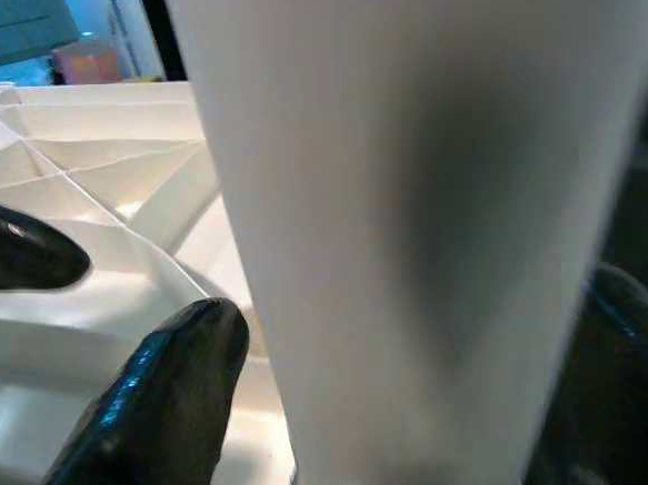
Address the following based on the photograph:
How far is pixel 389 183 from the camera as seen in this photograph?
0.04m

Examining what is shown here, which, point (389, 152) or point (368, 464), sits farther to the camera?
point (368, 464)

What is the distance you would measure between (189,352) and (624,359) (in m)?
0.06

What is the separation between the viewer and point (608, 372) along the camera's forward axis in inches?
2.56

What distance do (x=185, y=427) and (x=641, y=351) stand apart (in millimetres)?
65

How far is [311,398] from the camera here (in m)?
0.07

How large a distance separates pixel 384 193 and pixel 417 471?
4.8 cm

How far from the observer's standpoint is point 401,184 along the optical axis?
0.142 feet

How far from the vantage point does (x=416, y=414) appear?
0.06m

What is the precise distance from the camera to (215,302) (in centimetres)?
8.5

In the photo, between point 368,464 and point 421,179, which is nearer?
point 421,179

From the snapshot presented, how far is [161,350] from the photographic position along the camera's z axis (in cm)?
6.9

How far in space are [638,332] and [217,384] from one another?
64 mm

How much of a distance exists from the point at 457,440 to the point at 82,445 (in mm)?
51

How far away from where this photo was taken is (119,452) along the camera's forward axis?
0.187ft

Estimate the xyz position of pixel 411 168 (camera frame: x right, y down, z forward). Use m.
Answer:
(0.008, -0.007, 0.042)

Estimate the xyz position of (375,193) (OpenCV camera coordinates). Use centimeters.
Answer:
(0.5, -0.5, 4.5)

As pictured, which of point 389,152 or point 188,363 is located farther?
point 188,363

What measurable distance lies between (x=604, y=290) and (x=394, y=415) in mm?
37

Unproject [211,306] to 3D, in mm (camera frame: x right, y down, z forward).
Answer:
(-21, 12, 83)

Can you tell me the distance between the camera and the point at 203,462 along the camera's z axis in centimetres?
7.1
